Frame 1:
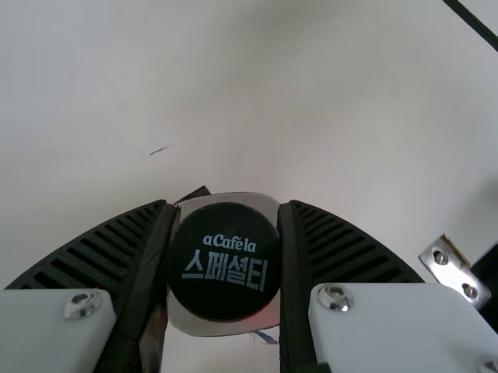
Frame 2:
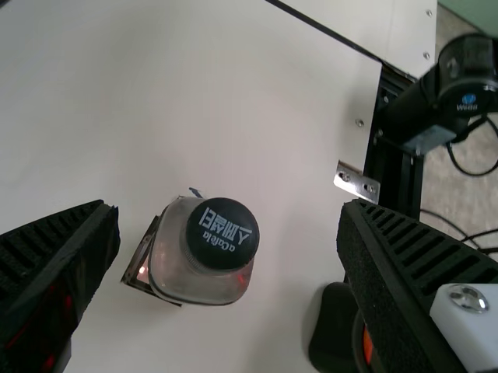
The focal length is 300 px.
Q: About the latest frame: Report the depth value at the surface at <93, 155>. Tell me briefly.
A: Approximately 0.304 metres.
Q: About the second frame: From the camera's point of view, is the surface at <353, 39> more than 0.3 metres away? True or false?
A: True
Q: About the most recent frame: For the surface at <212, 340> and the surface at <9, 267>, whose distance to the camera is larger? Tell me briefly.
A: The surface at <212, 340>.
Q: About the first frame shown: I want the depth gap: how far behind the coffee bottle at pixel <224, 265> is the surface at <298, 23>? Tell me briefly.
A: Roughly 0.263 metres farther from the camera.
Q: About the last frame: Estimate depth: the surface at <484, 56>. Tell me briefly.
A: Looks like 0.327 metres.
